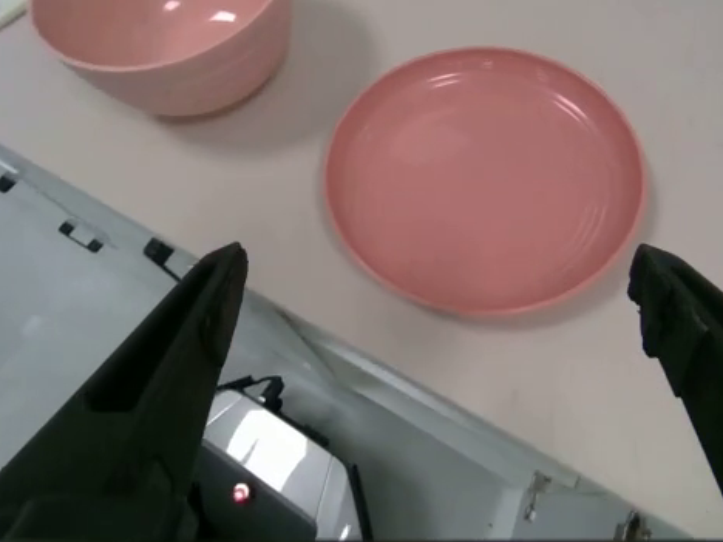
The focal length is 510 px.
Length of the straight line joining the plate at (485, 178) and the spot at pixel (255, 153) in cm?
14.0 cm.
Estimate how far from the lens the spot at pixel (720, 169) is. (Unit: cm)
26.1 cm.
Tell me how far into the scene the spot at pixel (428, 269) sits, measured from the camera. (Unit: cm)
26.6 cm.
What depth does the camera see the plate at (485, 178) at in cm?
28.2 cm.
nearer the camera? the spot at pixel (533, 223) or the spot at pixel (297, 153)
The spot at pixel (533, 223).
